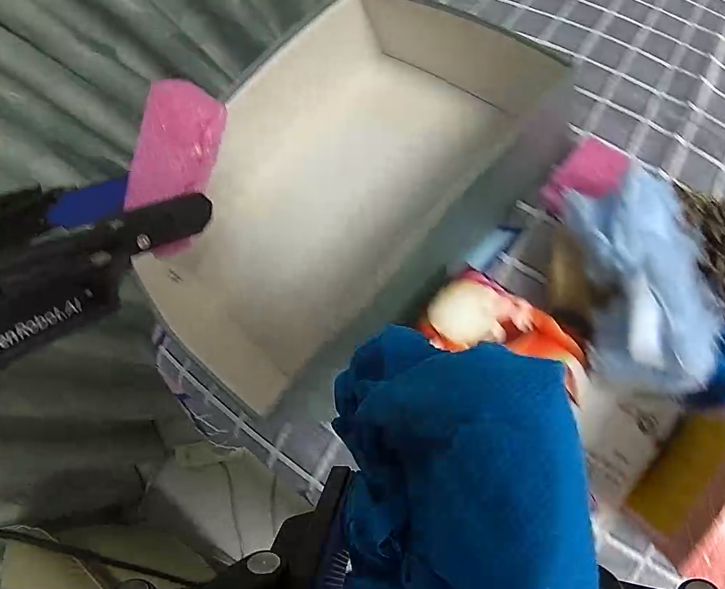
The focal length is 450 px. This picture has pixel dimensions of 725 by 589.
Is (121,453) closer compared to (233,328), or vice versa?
(233,328)

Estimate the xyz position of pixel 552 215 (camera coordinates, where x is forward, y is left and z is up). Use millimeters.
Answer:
(297, -134, 61)

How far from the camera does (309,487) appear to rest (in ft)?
0.999

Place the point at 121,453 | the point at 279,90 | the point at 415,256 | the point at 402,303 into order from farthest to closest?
the point at 121,453 → the point at 279,90 → the point at 402,303 → the point at 415,256

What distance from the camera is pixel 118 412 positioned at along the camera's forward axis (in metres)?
0.831

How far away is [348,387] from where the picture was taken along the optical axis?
109 millimetres

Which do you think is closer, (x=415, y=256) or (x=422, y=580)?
(x=422, y=580)

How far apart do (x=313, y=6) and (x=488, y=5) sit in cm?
52.7

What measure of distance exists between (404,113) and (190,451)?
0.920 metres

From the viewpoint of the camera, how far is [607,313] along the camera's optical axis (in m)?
0.210

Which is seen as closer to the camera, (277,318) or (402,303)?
(402,303)

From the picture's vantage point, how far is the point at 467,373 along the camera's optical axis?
0.253 feet

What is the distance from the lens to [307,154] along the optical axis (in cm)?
38.1

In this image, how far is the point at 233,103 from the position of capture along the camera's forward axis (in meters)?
0.312

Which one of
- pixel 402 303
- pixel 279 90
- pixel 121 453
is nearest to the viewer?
pixel 402 303

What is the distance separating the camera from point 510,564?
5.3 centimetres

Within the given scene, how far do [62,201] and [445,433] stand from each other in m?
0.197

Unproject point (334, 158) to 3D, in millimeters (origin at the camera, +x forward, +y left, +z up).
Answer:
(370, 26, 117)

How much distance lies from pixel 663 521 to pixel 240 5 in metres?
0.840

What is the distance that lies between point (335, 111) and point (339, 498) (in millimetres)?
358

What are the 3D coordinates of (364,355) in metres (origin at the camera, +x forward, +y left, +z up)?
(0.109, 0.000, -0.015)

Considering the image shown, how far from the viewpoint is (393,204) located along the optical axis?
340mm

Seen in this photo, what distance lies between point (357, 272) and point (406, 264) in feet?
0.353
